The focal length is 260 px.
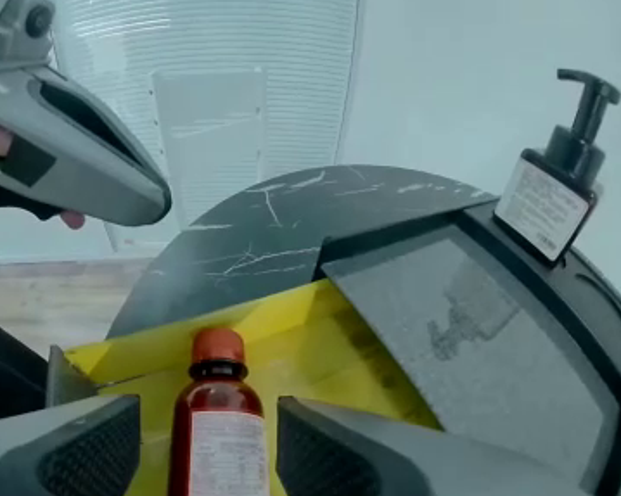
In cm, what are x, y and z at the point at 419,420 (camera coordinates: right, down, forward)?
(7.5, 10.4, 15.1)

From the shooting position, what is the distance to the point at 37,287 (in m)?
0.809

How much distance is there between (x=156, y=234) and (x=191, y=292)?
43.49 inches

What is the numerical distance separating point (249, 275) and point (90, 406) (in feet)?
0.564

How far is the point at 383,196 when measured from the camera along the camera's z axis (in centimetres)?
41.4

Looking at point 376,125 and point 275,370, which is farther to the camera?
point 376,125

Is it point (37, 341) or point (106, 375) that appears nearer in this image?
point (106, 375)

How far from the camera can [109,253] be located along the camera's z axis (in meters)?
1.047

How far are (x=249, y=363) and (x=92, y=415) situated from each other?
10.6 centimetres

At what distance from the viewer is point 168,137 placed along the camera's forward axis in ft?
1.632

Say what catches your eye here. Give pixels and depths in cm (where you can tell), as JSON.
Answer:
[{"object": "yellow box", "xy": [353, 348], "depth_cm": 18.4}, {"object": "small red bottle", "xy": [224, 462]}]

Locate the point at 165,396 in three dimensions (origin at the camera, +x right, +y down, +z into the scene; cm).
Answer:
(-8.2, 9.1, 12.5)

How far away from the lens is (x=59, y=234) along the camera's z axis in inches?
34.63

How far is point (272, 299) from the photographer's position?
0.154 metres

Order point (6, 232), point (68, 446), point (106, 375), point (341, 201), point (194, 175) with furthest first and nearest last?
point (6, 232) → point (194, 175) → point (341, 201) → point (106, 375) → point (68, 446)

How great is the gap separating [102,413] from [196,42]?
1.078 metres

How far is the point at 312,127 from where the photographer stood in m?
1.078

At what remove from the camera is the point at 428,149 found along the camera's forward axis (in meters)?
1.260
